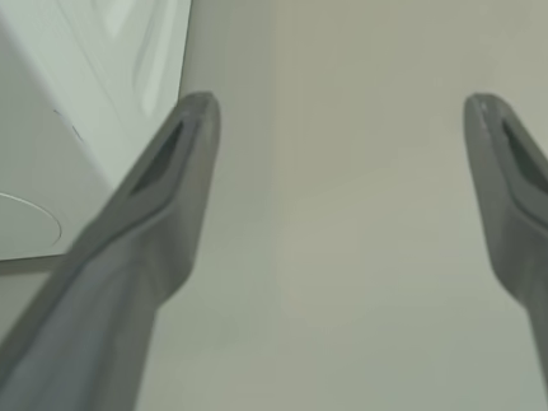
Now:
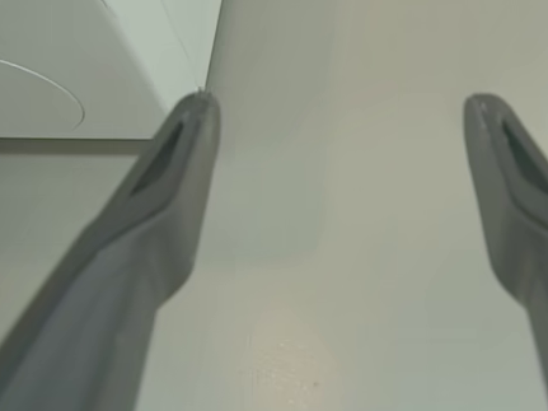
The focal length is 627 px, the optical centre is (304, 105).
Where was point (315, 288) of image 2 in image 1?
[274, 362]
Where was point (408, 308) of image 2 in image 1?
[355, 369]
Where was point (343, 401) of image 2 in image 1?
out of view
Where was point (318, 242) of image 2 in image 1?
[274, 322]
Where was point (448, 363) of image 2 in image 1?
out of view
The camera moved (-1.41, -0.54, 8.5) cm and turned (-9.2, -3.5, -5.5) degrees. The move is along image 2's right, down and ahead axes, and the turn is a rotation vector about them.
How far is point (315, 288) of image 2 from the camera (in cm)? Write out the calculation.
Match in image 1: (274, 362)
Lens distortion: small
With the camera's turn undone = (274, 362) rotated by (9.2, 3.5, 5.5) degrees = (294, 249)
Parallax in y = 249 - 288 = -39 px
Pixels from centre = 249 - 105 = 144 px
Depth = (focal length · move down - pixels from centre · move ahead) / parallax = (627 · (-0.54) - 144 · 8.5) / (-39) = (-338.58 - 1224) / (-39) = -1562.58 / (-39) = 40.1 cm
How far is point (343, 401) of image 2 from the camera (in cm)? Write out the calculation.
Match in image 1: out of view, so can't triangulate
Depth by eye ≈ 35.9 cm
